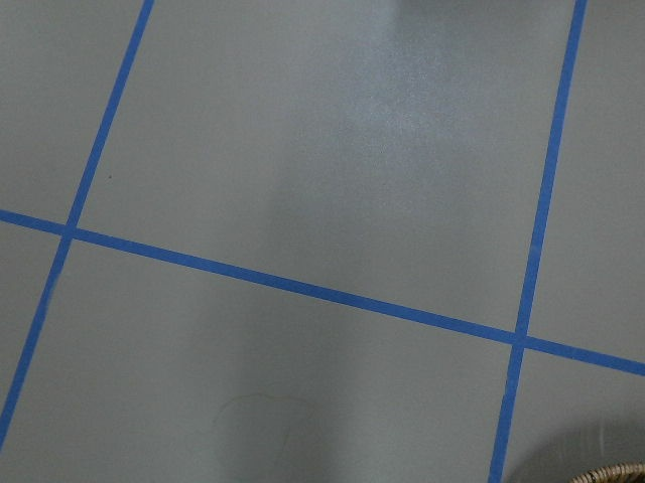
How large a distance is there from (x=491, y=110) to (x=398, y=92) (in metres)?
0.09

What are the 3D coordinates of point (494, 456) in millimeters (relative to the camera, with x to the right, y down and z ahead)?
(139, 176, 376)

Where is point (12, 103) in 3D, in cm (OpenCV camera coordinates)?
(-29.8, -13.1, 44.4)

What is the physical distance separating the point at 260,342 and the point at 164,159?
0.19 metres

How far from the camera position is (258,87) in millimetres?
437

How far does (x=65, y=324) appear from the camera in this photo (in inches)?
16.03

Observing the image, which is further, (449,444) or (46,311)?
(46,311)

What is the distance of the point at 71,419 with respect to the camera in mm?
393

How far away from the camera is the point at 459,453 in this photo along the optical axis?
14.85 inches

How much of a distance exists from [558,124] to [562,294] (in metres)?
0.15

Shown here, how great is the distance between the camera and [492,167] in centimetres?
41.6

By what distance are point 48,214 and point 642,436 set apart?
0.54 meters

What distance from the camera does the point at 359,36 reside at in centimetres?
44.2

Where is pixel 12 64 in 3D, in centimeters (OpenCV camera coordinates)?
(-30.2, -17.1, 45.1)

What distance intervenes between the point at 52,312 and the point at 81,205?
0.322 ft

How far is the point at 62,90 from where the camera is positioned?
17.49 inches

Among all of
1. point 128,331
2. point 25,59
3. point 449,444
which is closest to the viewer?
point 449,444

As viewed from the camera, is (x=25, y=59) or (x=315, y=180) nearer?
(x=315, y=180)

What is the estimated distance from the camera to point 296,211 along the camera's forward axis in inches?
16.37

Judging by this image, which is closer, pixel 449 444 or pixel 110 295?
pixel 449 444

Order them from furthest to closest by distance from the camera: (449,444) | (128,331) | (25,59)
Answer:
1. (25,59)
2. (128,331)
3. (449,444)

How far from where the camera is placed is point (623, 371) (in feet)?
1.25

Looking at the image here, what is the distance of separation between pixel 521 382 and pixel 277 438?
0.21 meters
